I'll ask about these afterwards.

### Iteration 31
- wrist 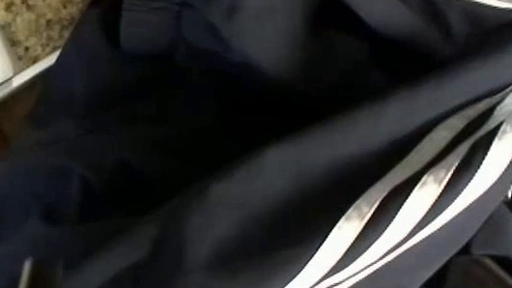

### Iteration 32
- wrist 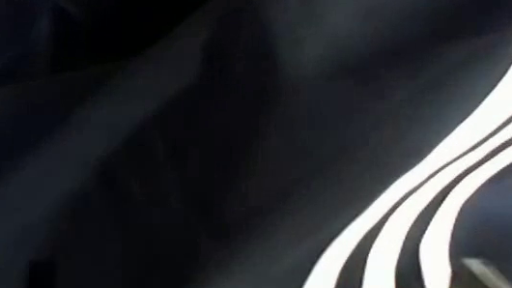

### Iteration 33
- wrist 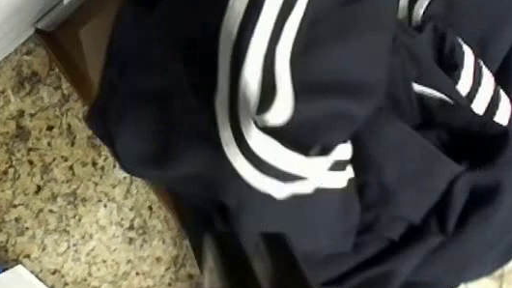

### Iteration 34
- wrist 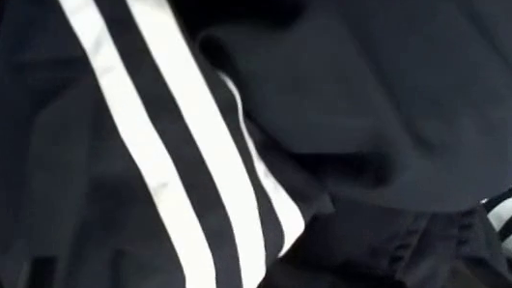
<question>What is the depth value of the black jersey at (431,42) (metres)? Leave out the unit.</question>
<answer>0.248</answer>
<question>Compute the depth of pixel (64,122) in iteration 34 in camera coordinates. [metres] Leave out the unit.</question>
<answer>0.221</answer>
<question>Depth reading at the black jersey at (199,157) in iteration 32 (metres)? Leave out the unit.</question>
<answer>0.167</answer>
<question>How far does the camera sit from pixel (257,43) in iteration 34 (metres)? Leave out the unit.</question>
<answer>0.231</answer>
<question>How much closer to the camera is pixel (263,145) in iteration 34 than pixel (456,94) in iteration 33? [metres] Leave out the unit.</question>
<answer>0.336</answer>
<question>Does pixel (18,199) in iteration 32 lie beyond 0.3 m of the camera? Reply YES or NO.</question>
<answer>NO</answer>
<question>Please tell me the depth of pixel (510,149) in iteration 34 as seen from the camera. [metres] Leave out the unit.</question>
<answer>0.270</answer>
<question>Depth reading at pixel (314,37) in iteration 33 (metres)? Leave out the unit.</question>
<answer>0.496</answer>
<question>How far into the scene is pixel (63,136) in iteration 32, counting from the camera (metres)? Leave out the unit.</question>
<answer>0.177</answer>
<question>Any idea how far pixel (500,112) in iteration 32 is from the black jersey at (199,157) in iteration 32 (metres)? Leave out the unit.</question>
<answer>0.073</answer>
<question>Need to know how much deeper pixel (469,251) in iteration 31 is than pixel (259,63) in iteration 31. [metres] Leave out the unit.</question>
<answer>0.068</answer>
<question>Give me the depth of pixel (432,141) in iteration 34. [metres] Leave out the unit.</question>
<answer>0.258</answer>
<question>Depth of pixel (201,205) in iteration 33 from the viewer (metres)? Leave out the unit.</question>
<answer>0.561</answer>
